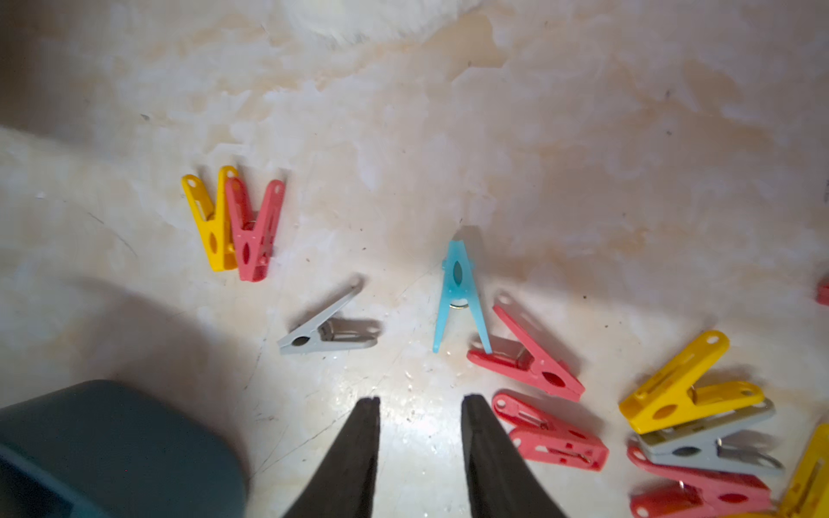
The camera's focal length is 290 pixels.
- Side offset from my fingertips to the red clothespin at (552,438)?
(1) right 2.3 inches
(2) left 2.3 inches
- 1
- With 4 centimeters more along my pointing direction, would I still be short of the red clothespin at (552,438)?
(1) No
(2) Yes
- 1
